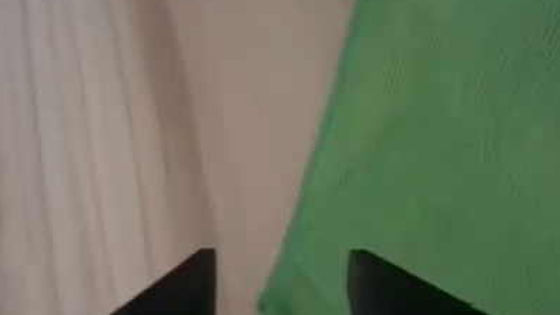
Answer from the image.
additional distance point (174, 234) beyond point (542, 43):
8 centimeters
depth order point (490, 282) vs point (332, 187) - farther:
Point (332, 187)
sensor-to-point (94, 190) distance:
29 centimeters
farther item, point (194, 287) vs point (426, 137):
Point (426, 137)
